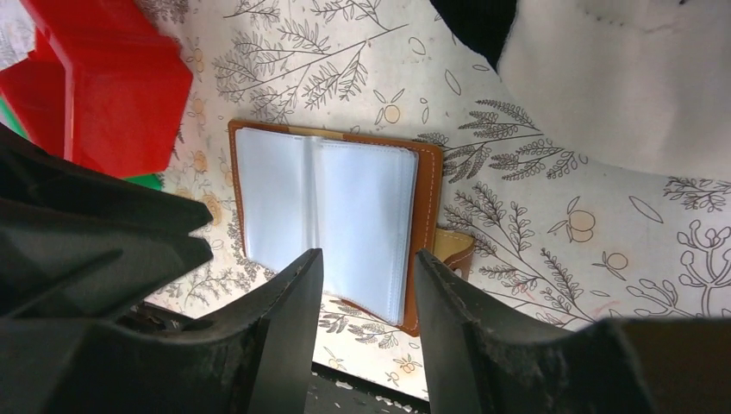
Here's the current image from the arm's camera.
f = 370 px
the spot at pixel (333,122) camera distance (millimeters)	212
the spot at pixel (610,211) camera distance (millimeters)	144
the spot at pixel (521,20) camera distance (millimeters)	110
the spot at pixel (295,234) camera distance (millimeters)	239
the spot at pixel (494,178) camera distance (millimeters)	167
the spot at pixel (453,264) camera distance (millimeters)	182
